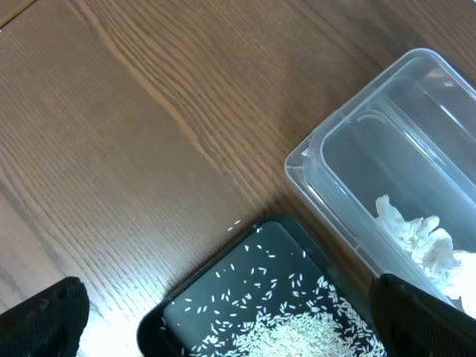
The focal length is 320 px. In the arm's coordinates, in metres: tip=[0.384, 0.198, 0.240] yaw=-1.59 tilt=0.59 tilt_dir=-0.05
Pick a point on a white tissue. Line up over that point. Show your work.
White tissue: at (463, 272)
Where the gripper would land: (220, 241)
Offset right in the picture ≈ 0.227 m
Offset up in the picture ≈ -0.026 m
Picture right, in the arm's axes = (cos(yaw), sin(yaw)) = (cos(-1.59), sin(-1.59)) = (-0.019, -1.000)
Picture up, in the arm's axes = (-sin(yaw), cos(yaw)) = (1.000, -0.019)
Move = offset right × picture right + offset up × picture up = 0.227 × (-0.019, -1.000) + (-0.026) × (1.000, -0.019) = (-0.030, -0.227) m
Goal = tip + move = (0.384, 0.198) + (-0.030, -0.227) = (0.354, -0.029) m
Length of the move = √((-0.030)² + (-0.227)²) = 0.229 m
Already lined up (within 0.02 m)? 0.229 ≥ 0.02, so no
